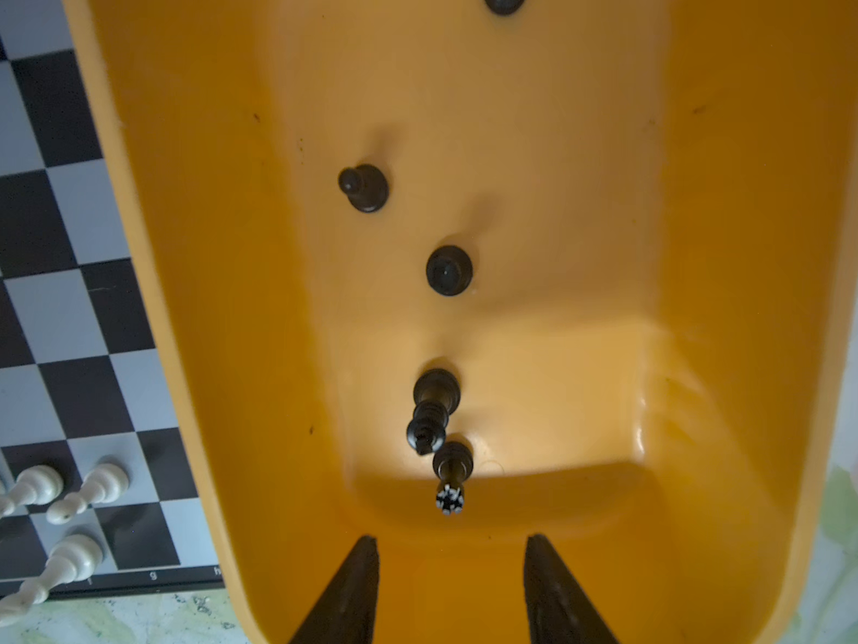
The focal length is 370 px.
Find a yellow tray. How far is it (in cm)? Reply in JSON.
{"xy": [175, 317], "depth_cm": 9.1}
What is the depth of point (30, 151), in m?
0.130
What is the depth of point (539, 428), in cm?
16.0
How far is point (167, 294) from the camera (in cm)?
8.9
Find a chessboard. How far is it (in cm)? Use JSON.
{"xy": [23, 273], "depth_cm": 14.0}
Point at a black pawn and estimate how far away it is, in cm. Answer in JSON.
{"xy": [364, 188], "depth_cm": 12.4}
